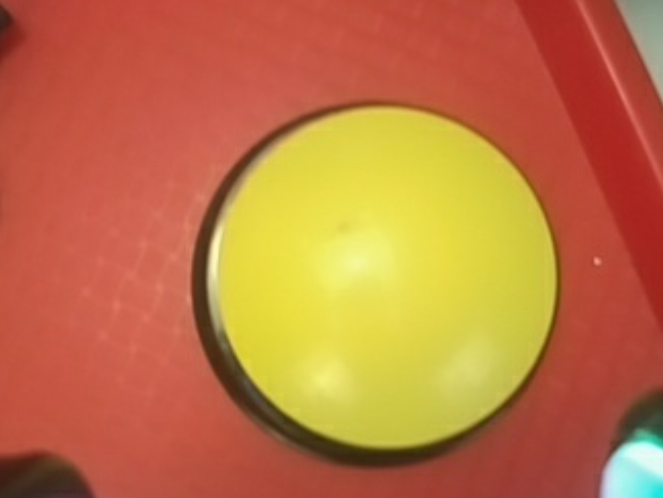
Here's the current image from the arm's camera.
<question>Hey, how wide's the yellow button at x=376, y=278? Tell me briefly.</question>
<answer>Around 2.8in across.</answer>
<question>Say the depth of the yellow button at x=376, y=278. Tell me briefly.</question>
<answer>It's 5.2in away.</answer>
